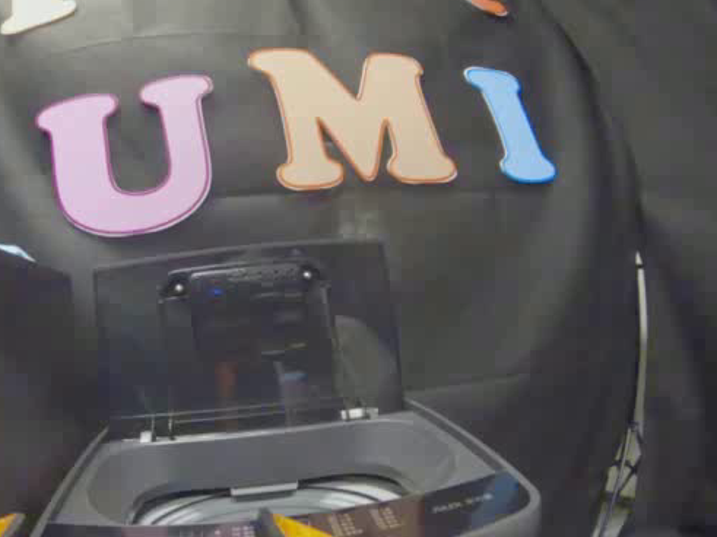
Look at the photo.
Can you estimate how far pixel (498, 250) is from pixel (548, 415)? In inches, please. 15
Please tell me the depth of pixel (67, 515) as seen from the camera. In inches, please. 10
Find the distance between pixel (498, 250) and the camera. In inches, please. 34
Which lies at a shorter distance from the camera: pixel (272, 470) or pixel (511, 350)? pixel (272, 470)
i need the depth for pixel (517, 431)
In inches, please. 34
What's the camera's distance to pixel (548, 415)? In inches, please. 35
How far back from the lens is pixel (527, 423)? In inches, please. 34
